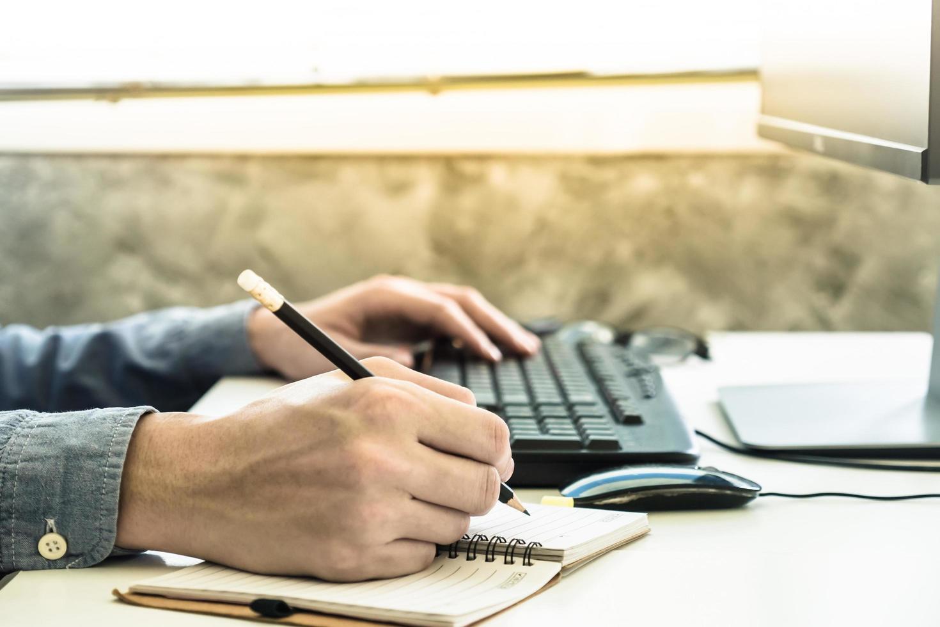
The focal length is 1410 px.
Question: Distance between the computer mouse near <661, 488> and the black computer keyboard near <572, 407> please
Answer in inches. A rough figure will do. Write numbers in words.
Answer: four inches

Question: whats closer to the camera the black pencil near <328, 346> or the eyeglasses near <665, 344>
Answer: the black pencil

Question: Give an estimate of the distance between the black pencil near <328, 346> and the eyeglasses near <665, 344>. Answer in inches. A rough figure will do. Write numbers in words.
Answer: seventeen inches

